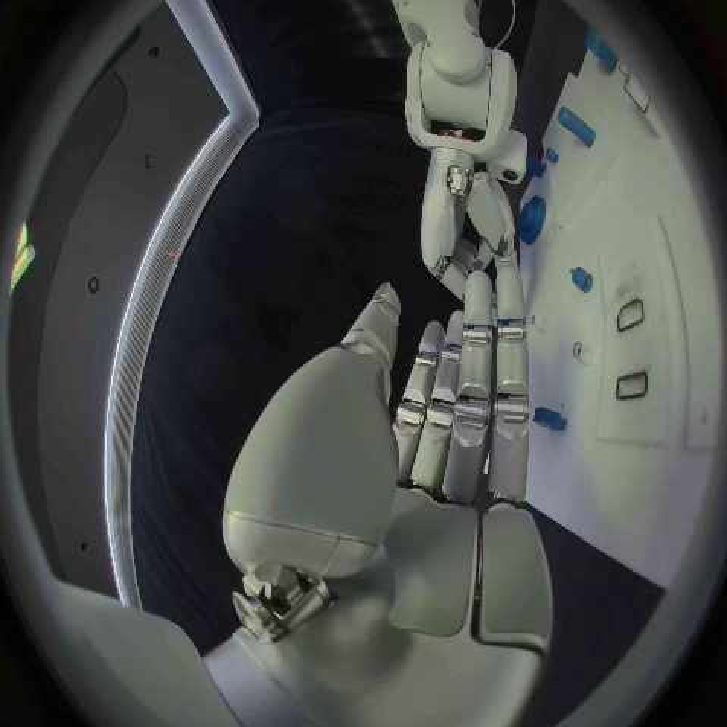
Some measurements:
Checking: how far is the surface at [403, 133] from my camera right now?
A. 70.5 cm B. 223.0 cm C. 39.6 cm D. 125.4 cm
A
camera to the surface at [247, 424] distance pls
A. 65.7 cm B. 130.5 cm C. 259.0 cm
A
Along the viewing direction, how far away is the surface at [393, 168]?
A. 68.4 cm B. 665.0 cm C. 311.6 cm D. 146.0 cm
A
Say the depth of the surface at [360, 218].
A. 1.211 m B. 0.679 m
B
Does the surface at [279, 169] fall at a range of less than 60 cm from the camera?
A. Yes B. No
B
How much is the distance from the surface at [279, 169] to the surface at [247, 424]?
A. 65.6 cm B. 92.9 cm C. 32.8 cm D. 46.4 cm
B
